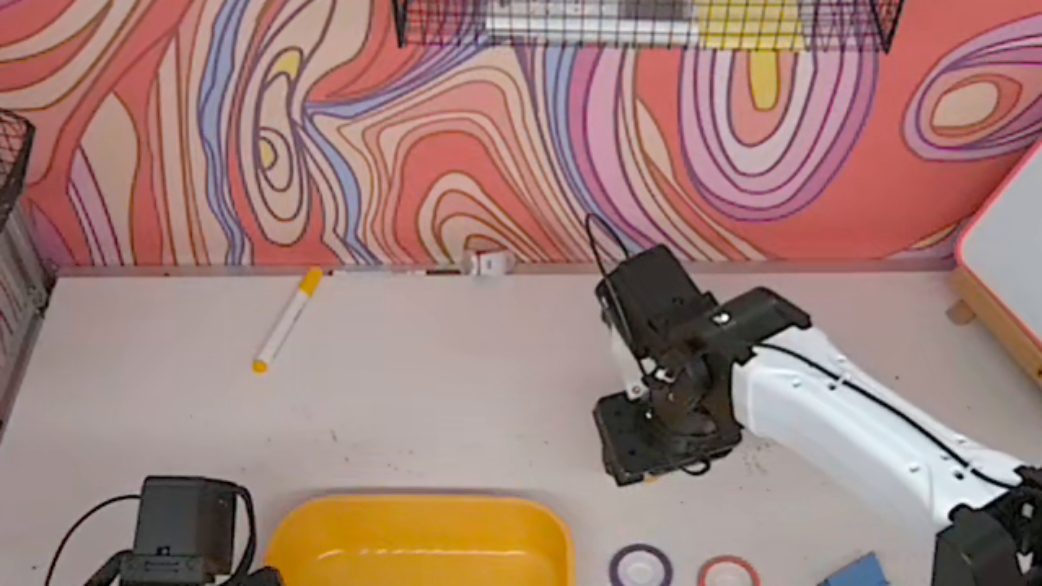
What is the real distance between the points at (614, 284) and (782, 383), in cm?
17.8
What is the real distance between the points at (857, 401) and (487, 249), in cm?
62.7
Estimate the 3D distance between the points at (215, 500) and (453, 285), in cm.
54.4
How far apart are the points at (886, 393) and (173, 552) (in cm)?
42.5
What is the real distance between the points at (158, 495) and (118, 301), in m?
0.592
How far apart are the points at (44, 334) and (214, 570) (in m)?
0.569
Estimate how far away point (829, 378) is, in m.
0.691
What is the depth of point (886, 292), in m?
1.226
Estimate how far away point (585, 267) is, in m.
1.259
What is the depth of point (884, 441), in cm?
65.0
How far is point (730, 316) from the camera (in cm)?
75.1
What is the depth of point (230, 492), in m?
0.751
